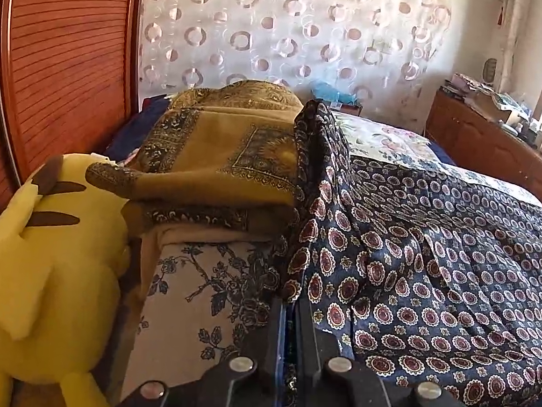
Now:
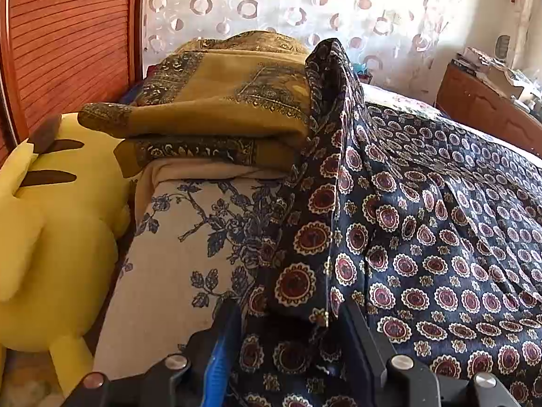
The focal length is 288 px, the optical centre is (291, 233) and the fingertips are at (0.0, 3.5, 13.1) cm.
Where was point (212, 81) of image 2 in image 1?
[208, 144]
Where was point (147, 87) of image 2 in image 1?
[149, 147]
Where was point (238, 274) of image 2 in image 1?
[238, 331]
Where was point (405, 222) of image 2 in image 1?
[388, 276]
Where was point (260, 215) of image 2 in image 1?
[254, 277]
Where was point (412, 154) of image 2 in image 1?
[394, 207]
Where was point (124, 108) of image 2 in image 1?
[130, 173]
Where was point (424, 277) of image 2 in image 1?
[398, 326]
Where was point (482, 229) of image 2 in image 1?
[456, 276]
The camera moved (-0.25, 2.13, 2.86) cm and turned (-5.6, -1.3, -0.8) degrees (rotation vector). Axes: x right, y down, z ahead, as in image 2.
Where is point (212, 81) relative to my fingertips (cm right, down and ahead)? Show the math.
In image 1: (208, 144)
Lens distortion: too large to triangulate
Estimated depth: about 21.1 cm
Right of the camera: about -6.7 cm
Down from the camera: about -12.8 cm
Offset = (right, down, depth) - fingertips = (-6.7, -12.8, 21.1) - (0.0, 3.5, 13.1) = (-6.7, -16.3, 8.0) cm
Is that point where the fingertips would close? no
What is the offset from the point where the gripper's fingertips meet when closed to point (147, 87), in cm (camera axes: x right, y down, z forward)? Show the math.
In image 1: (149, 147)
Lens distortion: too large to triangulate
Estimated depth: about 20.8 cm
Right of the camera: about -12.7 cm
Down from the camera: about -12.9 cm
Offset = (right, down, depth) - fingertips = (-12.7, -12.9, 20.8) - (0.0, 3.5, 13.1) = (-12.7, -16.4, 7.7) cm
Is that point where the fingertips would close? no
